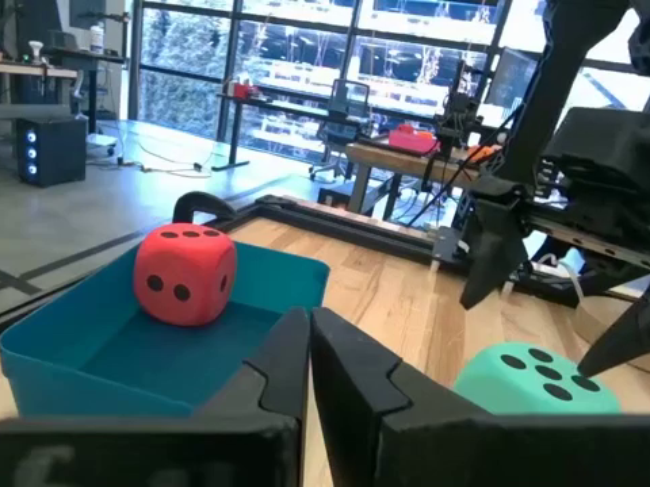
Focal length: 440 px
Should an alarm that triggers when the turquoise die @ column 517, row 379 is right of the gripper in the camera view stay silent?
Answer: no
If the photo is revealed on screen with a downward wipe, which of the red die @ column 186, row 252 or the turquoise die @ column 517, row 379 shows up first?
Answer: the red die
Turning the photo upside down by spinning it 180 degrees, on which side would the red die @ column 186, row 252 appear, left or right?
Answer: right
Rotating the picture 90 degrees counterclockwise, which would sit farther left, the red die @ column 186, row 252 or the turquoise die @ column 517, row 379?
Answer: the red die
Would nudging the red die @ column 186, row 252 leftward in the camera's view give it more room from the turquoise die @ column 517, row 379?
Answer: yes
